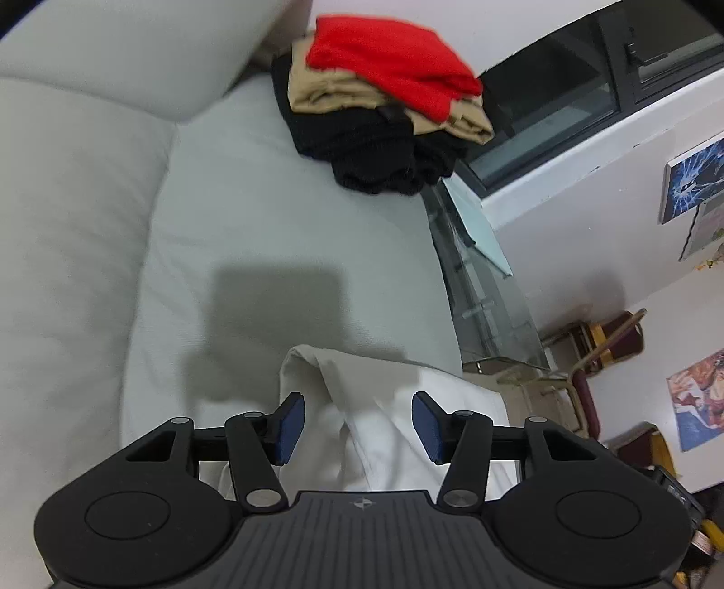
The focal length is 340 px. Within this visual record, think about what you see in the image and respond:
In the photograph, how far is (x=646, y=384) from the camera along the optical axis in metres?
2.013

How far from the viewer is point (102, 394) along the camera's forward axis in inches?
5.91

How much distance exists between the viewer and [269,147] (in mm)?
277

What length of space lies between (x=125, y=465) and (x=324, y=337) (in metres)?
0.166

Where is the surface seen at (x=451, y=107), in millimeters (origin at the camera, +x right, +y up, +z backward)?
(92, 224, -295)

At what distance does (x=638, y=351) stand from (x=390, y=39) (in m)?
2.890

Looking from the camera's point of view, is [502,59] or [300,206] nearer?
[300,206]

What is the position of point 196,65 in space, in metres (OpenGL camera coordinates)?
(-0.178, 0.271, -0.247)

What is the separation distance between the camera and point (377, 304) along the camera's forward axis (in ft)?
0.848

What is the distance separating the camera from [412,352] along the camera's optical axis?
25.9 cm

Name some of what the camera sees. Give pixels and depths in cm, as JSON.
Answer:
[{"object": "ribbed grey plate", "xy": [362, 535], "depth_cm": 5.1}]

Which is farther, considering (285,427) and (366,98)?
(366,98)

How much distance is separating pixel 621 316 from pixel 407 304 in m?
2.888

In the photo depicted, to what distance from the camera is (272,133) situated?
285mm

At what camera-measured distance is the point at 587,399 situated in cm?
137.9

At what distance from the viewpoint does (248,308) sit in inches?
8.14

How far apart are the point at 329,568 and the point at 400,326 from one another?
226mm

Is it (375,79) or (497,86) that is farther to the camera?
(497,86)
